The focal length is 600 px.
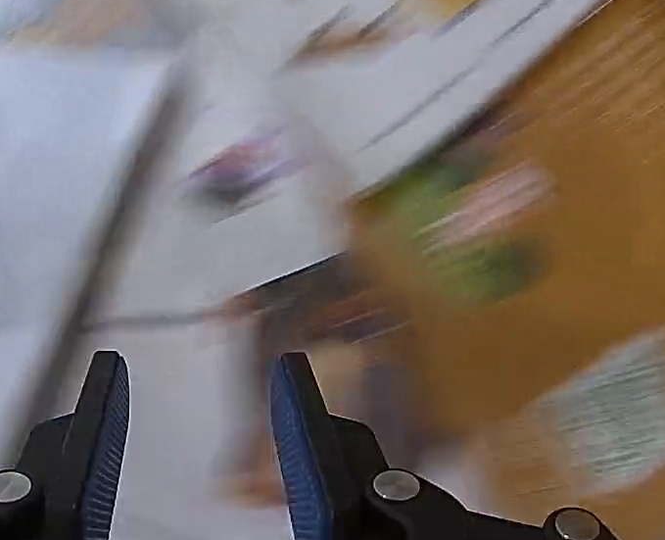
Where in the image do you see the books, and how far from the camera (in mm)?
(629,151), 152 mm

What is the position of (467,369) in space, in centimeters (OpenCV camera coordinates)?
(3.5, 2.5, 15.1)

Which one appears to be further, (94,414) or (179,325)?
(179,325)

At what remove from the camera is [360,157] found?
0.171 metres

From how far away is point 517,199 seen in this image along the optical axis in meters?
0.159

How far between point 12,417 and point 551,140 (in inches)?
7.57

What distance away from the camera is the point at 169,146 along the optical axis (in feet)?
0.661

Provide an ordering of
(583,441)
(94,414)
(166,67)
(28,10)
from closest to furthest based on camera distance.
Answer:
(94,414)
(583,441)
(166,67)
(28,10)

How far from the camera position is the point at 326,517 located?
0.068 metres

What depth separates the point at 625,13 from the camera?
16.2 centimetres

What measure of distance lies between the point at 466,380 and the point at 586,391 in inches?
1.24

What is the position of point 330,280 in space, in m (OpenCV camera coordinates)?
(-0.001, 0.003, 0.174)

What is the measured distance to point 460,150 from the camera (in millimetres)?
168

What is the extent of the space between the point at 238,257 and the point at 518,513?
110mm

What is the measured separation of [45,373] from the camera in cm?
18.6

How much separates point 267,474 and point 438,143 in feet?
0.341

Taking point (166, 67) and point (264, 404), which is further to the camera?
point (166, 67)

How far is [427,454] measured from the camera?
0.152 m
